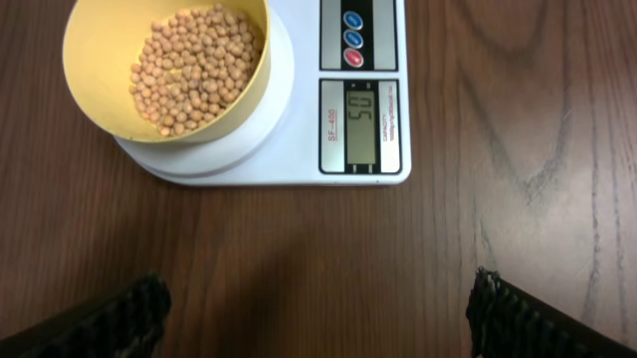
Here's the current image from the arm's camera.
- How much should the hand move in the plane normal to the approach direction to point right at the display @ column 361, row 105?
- right: 0.028 m and up: 0.020 m
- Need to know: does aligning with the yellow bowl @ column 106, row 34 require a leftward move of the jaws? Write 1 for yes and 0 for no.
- 1
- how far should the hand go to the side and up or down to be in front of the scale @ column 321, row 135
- right: 0.001 m and up: 0.003 m
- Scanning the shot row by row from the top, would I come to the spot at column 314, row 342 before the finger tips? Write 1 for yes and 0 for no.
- 0
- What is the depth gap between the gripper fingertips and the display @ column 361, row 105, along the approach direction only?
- 0.149 m
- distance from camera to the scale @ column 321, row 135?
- 0.216 m
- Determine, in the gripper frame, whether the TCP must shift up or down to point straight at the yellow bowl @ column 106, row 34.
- up
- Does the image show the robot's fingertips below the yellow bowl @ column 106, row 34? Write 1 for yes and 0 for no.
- 1
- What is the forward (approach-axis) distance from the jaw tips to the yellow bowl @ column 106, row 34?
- 0.143 m
